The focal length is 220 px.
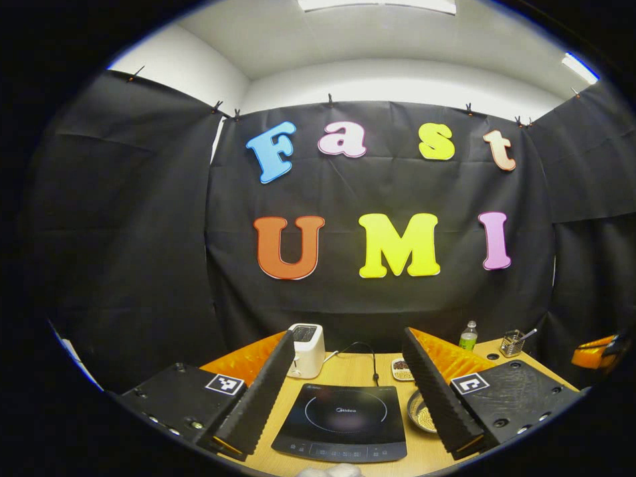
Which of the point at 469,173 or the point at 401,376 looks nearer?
the point at 401,376

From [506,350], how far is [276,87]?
6.994ft

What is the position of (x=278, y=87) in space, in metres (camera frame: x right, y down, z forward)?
(-0.355, -1.254, 1.190)

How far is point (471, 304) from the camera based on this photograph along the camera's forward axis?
713 millimetres

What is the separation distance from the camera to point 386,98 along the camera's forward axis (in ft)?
2.905

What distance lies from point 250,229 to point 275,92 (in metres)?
1.147

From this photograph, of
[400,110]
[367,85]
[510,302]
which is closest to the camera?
[510,302]

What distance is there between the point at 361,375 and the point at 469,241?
0.734 m

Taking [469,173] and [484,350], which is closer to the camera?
[484,350]

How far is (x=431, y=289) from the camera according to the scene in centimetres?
76.1

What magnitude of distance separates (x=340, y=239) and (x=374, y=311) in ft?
1.187

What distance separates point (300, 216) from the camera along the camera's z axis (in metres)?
0.877

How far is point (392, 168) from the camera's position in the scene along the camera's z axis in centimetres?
81.9

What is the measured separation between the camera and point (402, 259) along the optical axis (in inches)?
31.29

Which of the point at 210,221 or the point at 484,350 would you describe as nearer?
the point at 484,350

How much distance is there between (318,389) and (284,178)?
893 millimetres

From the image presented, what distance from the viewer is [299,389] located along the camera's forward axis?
0.484m

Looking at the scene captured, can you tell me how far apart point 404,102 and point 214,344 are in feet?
5.402

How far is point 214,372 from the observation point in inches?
3.15

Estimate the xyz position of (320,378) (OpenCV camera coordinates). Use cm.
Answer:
(-1.4, 50.4, 54.9)

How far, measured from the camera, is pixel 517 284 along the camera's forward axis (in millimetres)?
625

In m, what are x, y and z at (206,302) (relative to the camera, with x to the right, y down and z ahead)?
(-0.538, 0.332, 0.872)

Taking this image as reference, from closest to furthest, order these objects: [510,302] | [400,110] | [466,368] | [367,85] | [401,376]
[466,368]
[401,376]
[510,302]
[400,110]
[367,85]
